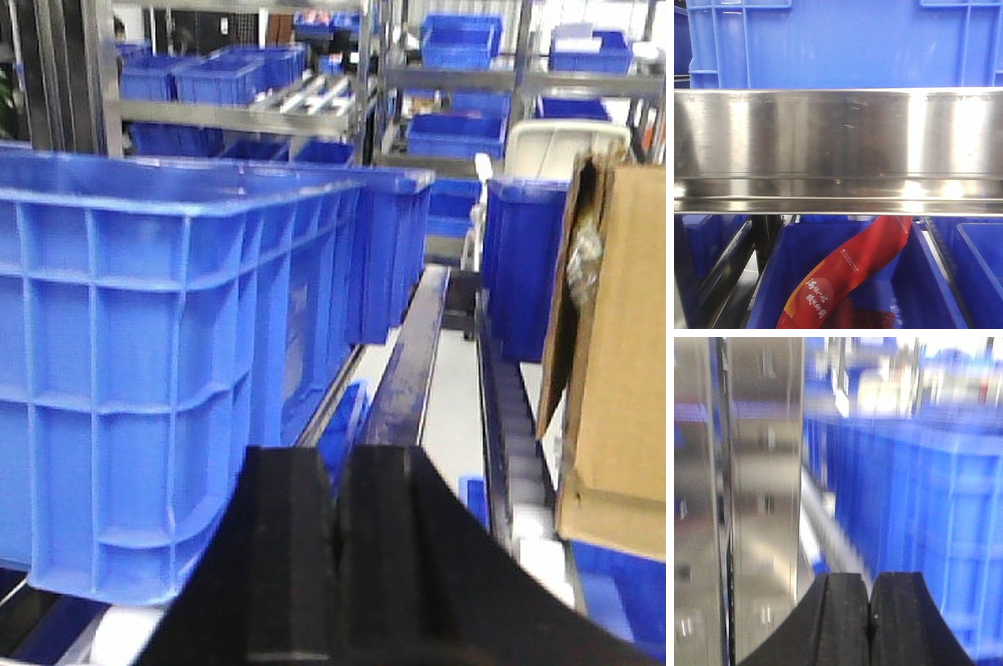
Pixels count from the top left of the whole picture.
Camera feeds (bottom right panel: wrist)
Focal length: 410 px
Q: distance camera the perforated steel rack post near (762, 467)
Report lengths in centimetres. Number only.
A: 28.6
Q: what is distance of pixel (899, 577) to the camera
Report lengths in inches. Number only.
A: 4.0
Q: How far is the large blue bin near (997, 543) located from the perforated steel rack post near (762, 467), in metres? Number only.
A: 0.179
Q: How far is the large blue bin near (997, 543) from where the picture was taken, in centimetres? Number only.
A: 30.5
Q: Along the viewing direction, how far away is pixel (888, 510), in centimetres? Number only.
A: 41.8
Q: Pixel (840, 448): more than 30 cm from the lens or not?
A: Yes
